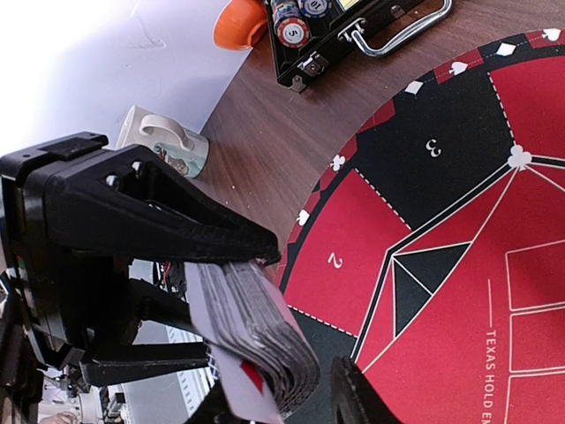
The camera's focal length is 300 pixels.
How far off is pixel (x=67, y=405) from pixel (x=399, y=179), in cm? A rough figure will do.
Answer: 112
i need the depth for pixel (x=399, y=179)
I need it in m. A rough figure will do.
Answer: 0.21
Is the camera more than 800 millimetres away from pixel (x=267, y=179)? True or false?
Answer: False
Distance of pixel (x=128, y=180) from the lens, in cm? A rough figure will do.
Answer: 10
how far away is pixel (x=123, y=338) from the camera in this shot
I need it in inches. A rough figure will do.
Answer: 5
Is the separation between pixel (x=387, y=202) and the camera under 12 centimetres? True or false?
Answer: False
